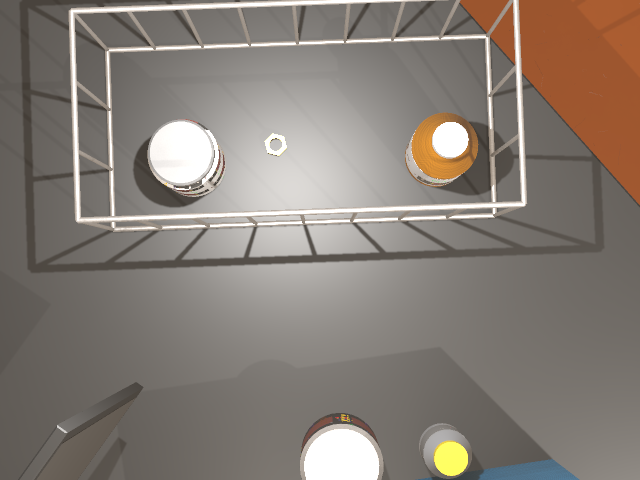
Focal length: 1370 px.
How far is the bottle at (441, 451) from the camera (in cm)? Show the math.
Actual span ≈ 4.3 cm
Opposite edges: (425, 463), (464, 437)
Apparent span = √((464 − 425)² + (463 − 437)²) = 47 px
Distance = focal length × actual span ÷ apparent span = 1370 × 4.3 ÷ 47 = 125.3 cm
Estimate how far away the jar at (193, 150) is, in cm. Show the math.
Actual span ≈ 6.0 cm
Opposite edges: (162, 182), (211, 133)
Apparent span = √((211 − 162)² + (182 − 133)²) = 69 px
Distance = focal length × actual span ÷ apparent span = 1370 × 6.0 ÷ 69 = 119.1 cm
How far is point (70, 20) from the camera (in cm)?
112.9
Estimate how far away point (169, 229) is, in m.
1.32
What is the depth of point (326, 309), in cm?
131.9
